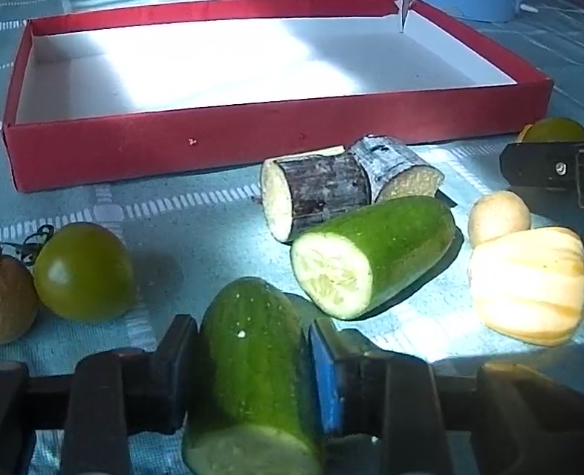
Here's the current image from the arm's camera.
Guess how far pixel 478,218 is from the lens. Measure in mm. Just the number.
223
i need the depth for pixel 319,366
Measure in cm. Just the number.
12.4
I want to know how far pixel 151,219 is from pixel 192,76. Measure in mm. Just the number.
152
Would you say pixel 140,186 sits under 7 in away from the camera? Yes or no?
No.
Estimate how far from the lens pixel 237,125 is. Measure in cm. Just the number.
24.6
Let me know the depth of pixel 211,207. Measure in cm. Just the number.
24.1
